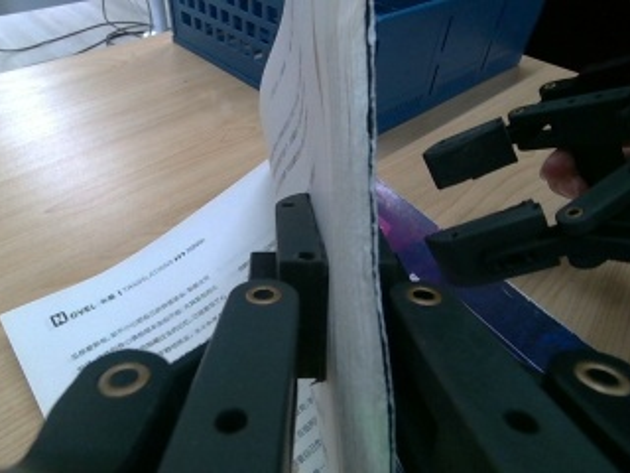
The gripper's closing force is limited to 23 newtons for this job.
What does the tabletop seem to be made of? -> Wood or wood-look laminate
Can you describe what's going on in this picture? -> A black gripper is holding an upright bundle of pages over a light brown table. A printed sheet lies to the left, and a blue plastic basket stands behind. Another black gripper reaches in from the right, with part of a hand visible near it.
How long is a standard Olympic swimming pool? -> A standard Olympic swimming pool is 50 metres long.
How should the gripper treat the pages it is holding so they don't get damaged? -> Grip them firmly but gently, and move slowly so the pages don't tear or crease.
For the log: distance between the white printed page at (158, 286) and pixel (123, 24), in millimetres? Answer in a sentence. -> Going straight from the white printed page at (158, 286) to pixel (123, 24) covers 2209 mm.
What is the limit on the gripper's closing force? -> The closing force is limited to 23 newtons.
